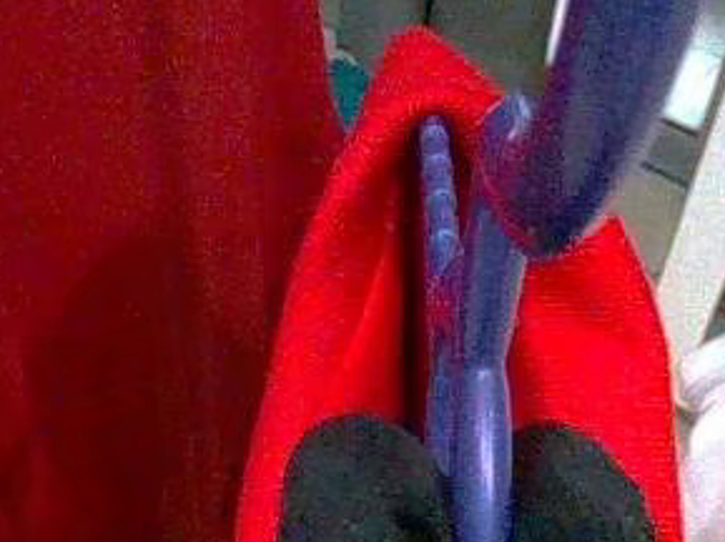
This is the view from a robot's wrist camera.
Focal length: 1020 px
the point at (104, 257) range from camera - 30.4 centimetres
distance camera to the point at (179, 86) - 31.5 centimetres
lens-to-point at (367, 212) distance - 14.8 centimetres
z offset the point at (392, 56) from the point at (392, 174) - 2.9 centimetres
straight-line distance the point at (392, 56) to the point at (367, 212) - 4.1 centimetres
